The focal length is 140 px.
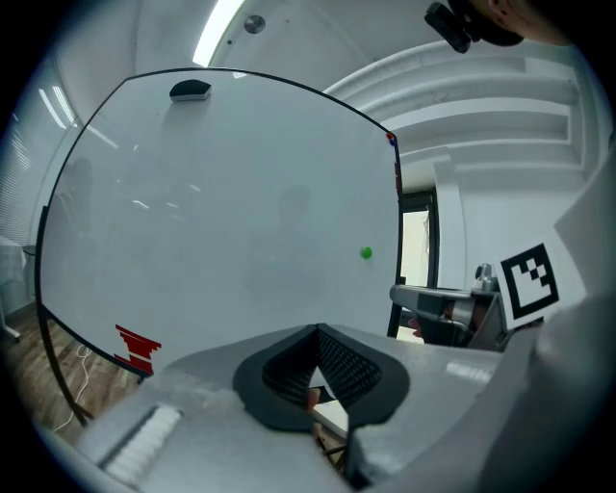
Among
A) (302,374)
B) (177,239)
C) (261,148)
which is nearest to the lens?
(302,374)

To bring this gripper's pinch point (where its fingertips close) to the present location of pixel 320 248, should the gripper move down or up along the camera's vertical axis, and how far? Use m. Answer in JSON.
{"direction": "up", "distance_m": 0.052}

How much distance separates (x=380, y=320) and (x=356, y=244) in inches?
9.00

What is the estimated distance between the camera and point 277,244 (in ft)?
0.921

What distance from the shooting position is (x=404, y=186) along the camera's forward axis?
2.691 ft

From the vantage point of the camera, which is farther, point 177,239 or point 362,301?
point 362,301

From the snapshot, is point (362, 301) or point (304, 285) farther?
point (362, 301)

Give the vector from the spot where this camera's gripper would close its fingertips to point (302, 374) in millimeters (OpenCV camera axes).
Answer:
(-13, 30, -32)

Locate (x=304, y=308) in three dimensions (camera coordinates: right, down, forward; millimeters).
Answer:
(-12, 127, 290)

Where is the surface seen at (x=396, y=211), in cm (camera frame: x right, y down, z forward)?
(26.8, -11.5, 41.0)

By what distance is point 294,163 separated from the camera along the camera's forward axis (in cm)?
30.5

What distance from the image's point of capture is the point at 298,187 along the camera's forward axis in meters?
0.305

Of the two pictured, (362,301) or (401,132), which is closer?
(362,301)

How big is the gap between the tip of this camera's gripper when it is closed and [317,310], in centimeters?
20.7

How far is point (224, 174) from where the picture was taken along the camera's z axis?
25.1cm

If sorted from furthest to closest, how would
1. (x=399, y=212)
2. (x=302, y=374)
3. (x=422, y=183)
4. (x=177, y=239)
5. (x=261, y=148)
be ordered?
1. (x=422, y=183)
2. (x=399, y=212)
3. (x=261, y=148)
4. (x=177, y=239)
5. (x=302, y=374)

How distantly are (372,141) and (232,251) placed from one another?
54.2cm

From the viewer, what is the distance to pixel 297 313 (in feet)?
0.935

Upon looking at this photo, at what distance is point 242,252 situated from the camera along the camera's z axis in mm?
257

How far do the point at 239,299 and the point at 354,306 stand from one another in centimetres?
26.0

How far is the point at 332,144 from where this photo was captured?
1.139ft

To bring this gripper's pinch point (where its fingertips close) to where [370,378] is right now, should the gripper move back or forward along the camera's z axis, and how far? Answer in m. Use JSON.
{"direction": "back", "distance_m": 0.058}

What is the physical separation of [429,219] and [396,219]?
0.629 metres

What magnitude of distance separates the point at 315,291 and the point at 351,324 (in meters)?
0.135

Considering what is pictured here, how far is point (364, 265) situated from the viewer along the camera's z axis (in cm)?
35.0

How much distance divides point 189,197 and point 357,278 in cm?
40.6

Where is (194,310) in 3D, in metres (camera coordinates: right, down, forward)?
(-0.216, 0.117, 0.217)
